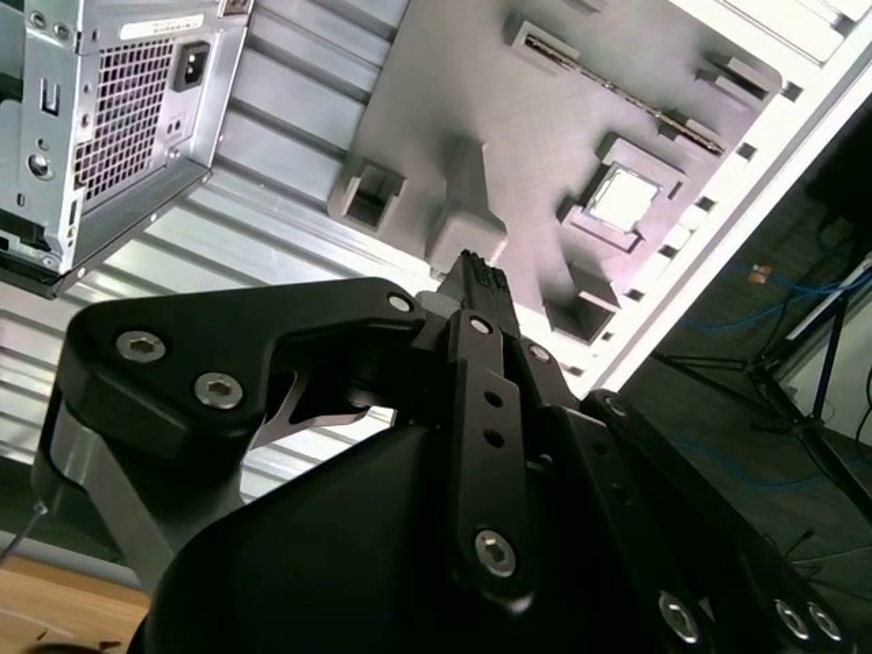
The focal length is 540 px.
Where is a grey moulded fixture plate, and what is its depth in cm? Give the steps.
Pixel: (512, 126)
Edge pixels: (393, 47), (682, 213)
Size in pixels = √((682 - 393)² + (213 - 47)²) = 333 px
Physical size ≈ 21.7 cm
Distance = focal length · physical size / size in pixels = 540 · 21.7 / 333 = 35.2 cm
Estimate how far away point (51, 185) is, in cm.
19.5
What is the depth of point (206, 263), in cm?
40.3
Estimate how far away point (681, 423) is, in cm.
157.8
